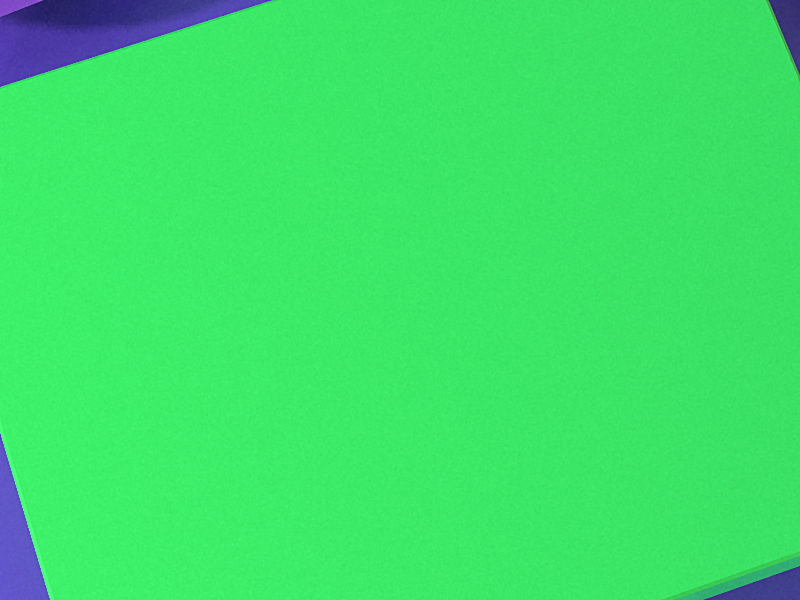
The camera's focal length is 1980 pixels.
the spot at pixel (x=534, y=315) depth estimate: 40.4 cm
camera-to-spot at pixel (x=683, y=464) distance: 39.7 cm
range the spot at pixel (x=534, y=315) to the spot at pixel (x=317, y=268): 4.5 cm
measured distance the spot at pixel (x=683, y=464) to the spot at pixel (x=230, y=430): 9.1 cm
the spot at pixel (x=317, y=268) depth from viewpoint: 40.7 cm
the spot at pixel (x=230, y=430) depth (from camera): 39.8 cm
